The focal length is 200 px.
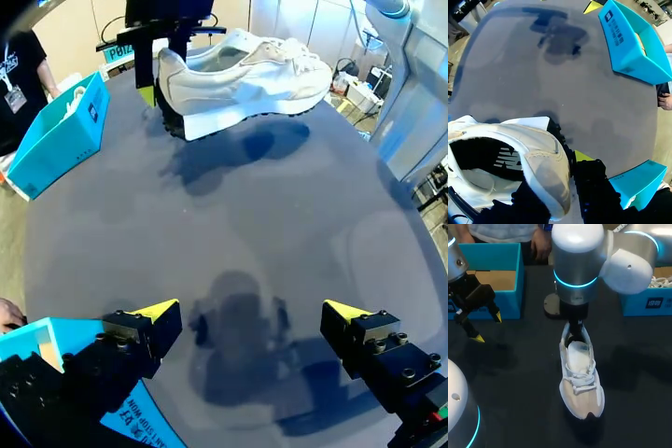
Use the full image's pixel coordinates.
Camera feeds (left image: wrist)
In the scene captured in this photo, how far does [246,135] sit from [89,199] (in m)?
0.366

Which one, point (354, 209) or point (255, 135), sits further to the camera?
point (255, 135)

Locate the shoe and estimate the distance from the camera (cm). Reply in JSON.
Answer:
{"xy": [246, 79], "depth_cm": 17.8}

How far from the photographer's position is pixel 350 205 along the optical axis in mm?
305

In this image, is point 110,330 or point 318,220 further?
point 318,220

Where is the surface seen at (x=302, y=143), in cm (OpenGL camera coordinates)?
(16.3, 17.4, -37.2)

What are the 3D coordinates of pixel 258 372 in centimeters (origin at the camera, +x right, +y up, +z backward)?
(3.9, -20.6, -21.6)

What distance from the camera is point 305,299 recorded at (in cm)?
25.2

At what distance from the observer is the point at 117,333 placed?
0.222 ft

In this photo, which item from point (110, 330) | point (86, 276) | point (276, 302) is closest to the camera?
point (110, 330)

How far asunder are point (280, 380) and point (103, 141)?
64.3 cm

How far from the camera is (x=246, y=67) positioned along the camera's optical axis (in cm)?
16.7

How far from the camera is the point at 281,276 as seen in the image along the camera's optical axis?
26.9 centimetres

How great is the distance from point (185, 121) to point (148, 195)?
0.174 meters

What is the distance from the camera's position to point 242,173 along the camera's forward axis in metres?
0.346

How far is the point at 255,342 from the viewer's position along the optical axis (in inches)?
9.24

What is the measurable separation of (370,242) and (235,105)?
307 mm

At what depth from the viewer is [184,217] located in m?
0.319
